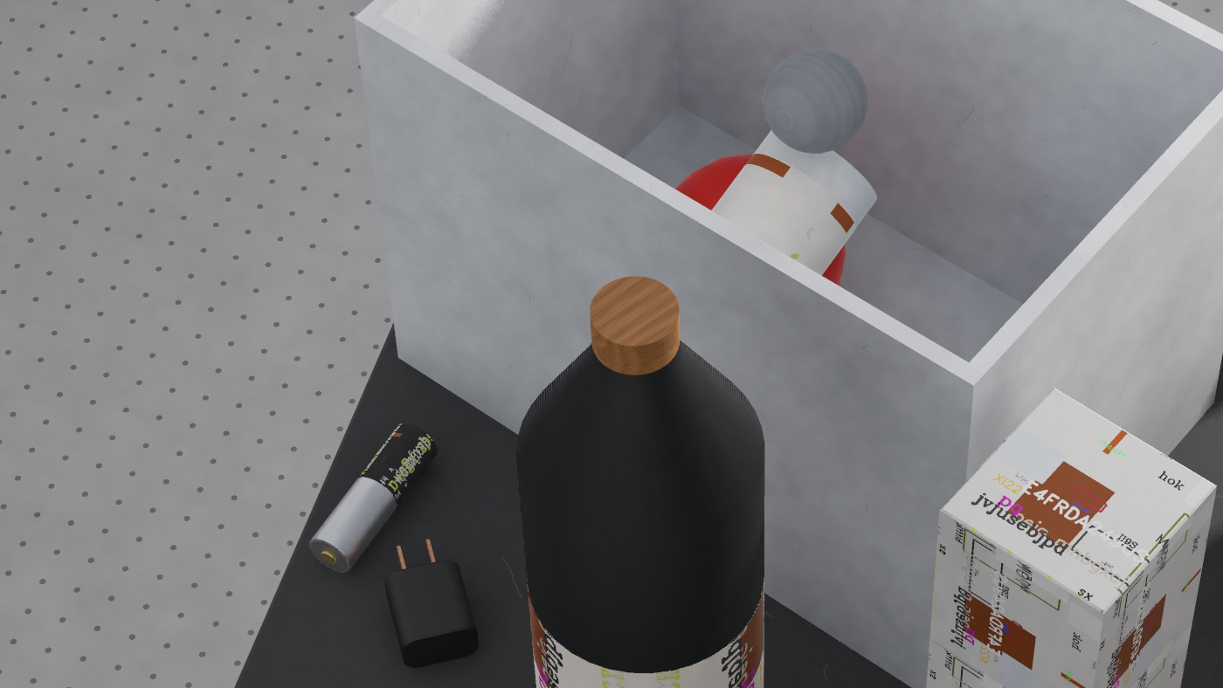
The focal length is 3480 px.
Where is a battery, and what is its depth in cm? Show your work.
Position in the image: (373, 498)
Endpoints: (323, 564), (423, 430)
Apparent span = √((423 − 323)² + (564 − 430)²) = 167 px
Actual span ≈ 7.4 cm
Distance = focal length × actual span ÷ apparent span = 3480 × 7.4 ÷ 167 = 154.2 cm
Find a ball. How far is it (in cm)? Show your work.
Position in the image: (815, 100)
Endpoints: (784, 142), (846, 59)
Apparent span = √((846 − 784)² + (142 − 59)²) = 104 px
Actual span ≈ 4.2 cm
Distance = focal length × actual span ÷ apparent span = 3480 × 4.2 ÷ 104 = 140.5 cm
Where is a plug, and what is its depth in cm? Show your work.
Position in the image: (431, 612)
Endpoints: (390, 611), (465, 592)
Apparent span = √((465 − 390)² + (611 − 592)²) = 77 px
Actual span ≈ 3.2 cm
Distance = focal length × actual span ÷ apparent span = 3480 × 3.2 ÷ 77 = 144.6 cm
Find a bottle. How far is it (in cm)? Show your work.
Position in the image: (643, 510)
Endpoints: (518, 481), (763, 481)
Apparent span = 763 − 518 = 245 px
Actual span ≈ 8.6 cm
Distance = focal length × actual span ÷ apparent span = 3480 × 8.6 ÷ 245 = 122.2 cm
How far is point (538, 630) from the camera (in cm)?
128.5
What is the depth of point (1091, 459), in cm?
124.0
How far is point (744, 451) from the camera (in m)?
1.211
